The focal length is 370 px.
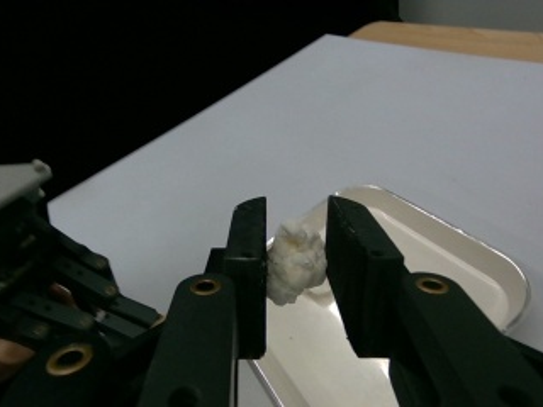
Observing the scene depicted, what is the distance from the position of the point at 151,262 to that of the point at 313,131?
0.716 feet

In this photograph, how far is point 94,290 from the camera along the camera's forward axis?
0.707 feet

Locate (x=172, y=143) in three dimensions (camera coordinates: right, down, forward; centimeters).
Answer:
(-14.0, -8.5, 51.7)

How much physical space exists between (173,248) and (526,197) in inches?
11.28

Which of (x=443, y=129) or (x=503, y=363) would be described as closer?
(x=503, y=363)

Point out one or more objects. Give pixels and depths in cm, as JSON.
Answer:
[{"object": "tray", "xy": [491, 273], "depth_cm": 21.8}]

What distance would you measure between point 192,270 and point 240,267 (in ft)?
0.831

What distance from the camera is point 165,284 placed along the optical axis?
1.036 feet

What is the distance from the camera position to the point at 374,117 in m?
0.388

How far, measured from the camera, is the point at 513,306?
197 millimetres

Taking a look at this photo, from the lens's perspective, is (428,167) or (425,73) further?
(425,73)

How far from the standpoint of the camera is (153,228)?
38.2 centimetres

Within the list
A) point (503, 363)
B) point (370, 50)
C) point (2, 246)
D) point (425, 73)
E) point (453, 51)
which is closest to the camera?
point (503, 363)

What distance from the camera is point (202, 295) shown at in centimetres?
6.7

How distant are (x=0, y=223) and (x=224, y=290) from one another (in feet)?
0.595

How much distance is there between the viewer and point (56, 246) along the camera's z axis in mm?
227

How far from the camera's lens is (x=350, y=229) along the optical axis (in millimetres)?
84

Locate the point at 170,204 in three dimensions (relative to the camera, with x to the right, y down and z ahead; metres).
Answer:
(-0.111, 0.001, 0.402)
